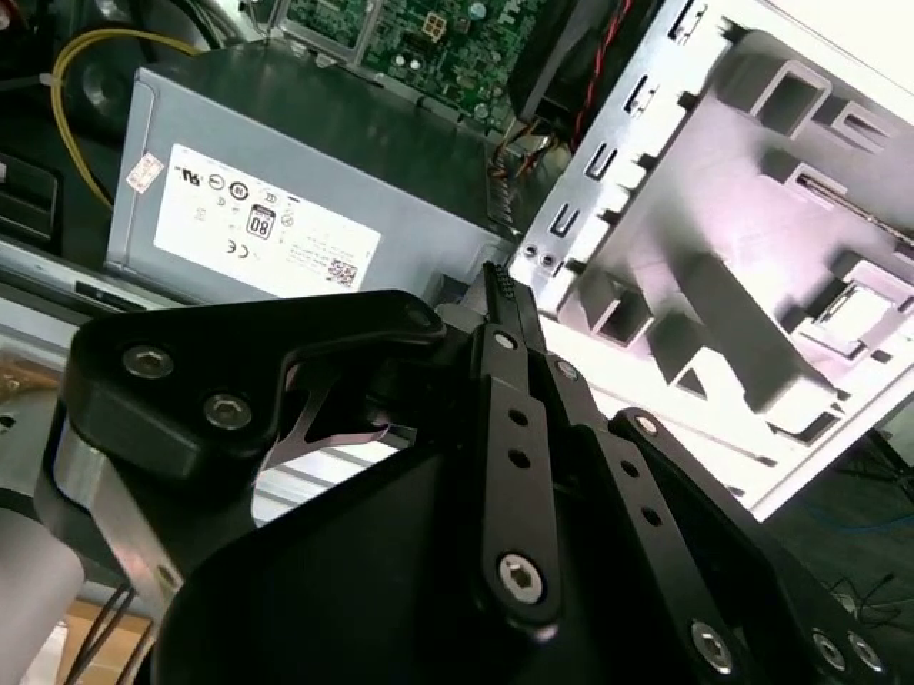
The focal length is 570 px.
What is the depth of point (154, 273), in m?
0.220
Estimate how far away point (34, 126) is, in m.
0.311
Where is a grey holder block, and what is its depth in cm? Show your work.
Pixel: (779, 92)
Edges: (738, 67), (815, 114)
Span in pixels = √((815 - 738)² + (114 - 67)²) = 90 px
Physical span ≈ 4.8 cm
Distance from the camera = focal length × physical span / span in pixels = 570 × 4.8 / 90 = 30.4 cm
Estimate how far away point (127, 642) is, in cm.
50.8
